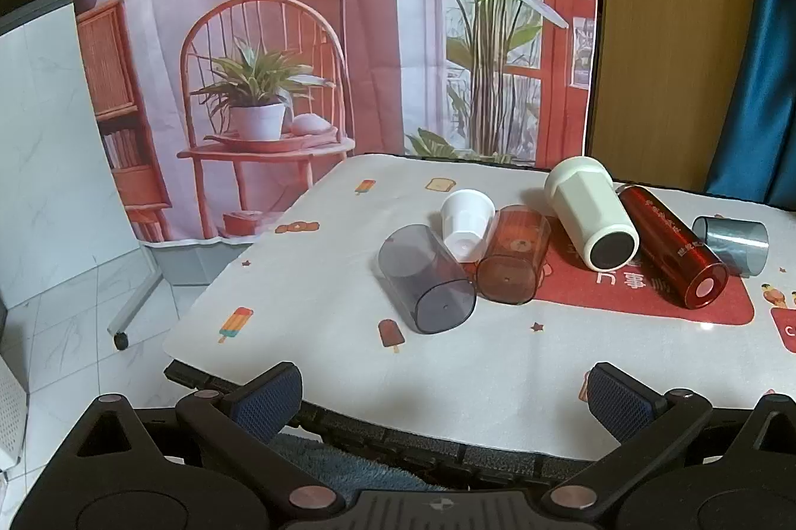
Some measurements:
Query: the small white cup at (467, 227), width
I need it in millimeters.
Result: ~57 mm
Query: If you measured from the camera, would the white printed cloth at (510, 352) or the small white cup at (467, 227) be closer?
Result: The white printed cloth
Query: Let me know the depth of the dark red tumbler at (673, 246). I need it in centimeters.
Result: ~43.1 cm
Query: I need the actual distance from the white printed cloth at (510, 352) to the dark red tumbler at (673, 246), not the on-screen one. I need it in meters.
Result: ~0.218 m
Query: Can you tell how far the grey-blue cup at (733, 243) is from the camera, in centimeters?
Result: ~43.4 cm
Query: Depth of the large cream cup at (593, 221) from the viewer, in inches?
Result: ~17.6 in
